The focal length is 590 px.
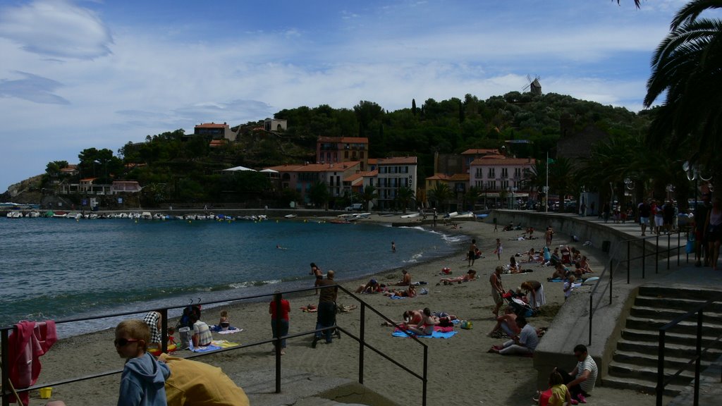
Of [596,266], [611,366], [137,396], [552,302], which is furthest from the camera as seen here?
[596,266]

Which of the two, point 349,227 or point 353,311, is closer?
point 353,311

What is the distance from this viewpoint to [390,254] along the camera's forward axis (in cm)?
4144

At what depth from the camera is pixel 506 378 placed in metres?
9.80

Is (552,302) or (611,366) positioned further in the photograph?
(552,302)

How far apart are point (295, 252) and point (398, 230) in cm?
2489

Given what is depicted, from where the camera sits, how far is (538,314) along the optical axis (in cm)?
1448

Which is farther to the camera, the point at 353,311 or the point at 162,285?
the point at 162,285

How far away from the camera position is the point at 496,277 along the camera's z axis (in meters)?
15.4

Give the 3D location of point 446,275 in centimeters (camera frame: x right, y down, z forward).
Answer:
(388, 331, 2684)

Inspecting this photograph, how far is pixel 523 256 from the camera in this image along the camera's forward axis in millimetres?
32938

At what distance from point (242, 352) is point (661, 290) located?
27.5 ft

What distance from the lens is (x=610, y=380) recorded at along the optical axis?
318 inches

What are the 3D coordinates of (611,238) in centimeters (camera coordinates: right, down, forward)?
(1186, 168, 2803)

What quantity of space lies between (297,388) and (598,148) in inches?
1572

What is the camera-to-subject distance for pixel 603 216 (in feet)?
127

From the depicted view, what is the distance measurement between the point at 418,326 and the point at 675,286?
18.3ft

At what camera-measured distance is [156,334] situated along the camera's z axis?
36.9ft

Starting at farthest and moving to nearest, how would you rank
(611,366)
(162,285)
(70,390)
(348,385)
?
(162,285) → (70,390) → (611,366) → (348,385)

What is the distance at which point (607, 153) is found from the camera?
126ft

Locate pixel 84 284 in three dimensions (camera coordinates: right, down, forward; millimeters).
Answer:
(-14081, 4144, 30156)

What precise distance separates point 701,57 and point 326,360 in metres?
9.96

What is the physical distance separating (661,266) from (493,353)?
437cm
